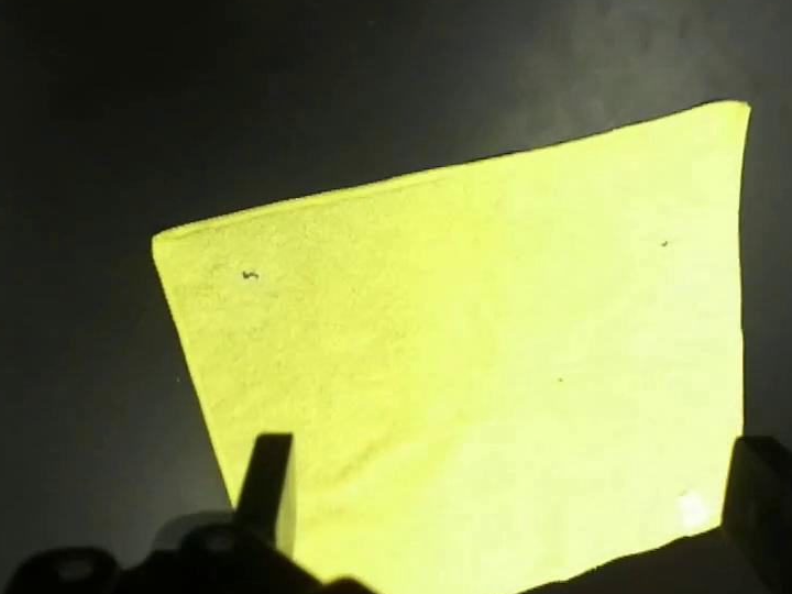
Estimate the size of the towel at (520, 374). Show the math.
Real size ≈ 36.2 cm
Edge pixels: (213, 445), (741, 324)
Size in the image = √((741 - 213)² + (445 - 324)²) = 542 px
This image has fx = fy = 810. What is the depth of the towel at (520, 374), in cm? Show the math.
Distance from the camera = focal length × real size / size in the image = 810 × 36.2 / 542 = 54.1 cm
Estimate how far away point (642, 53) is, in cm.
45.7
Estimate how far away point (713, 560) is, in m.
0.637
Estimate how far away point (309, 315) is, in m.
0.459
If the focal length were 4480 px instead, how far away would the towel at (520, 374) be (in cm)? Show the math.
Distance from the camera = focal length × real size / size in the image = 4480 × 36.2 / 542 = 299.2 cm
